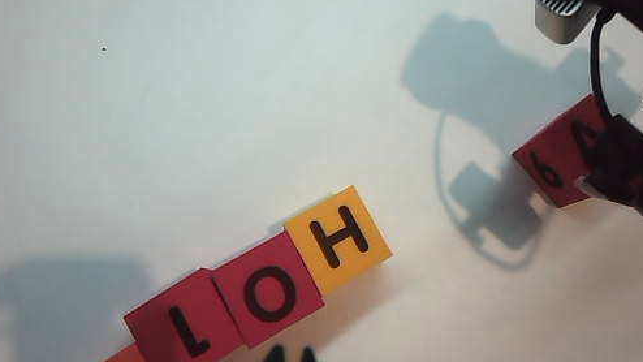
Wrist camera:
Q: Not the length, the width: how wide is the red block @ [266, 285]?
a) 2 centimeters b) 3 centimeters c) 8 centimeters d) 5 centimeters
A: d)
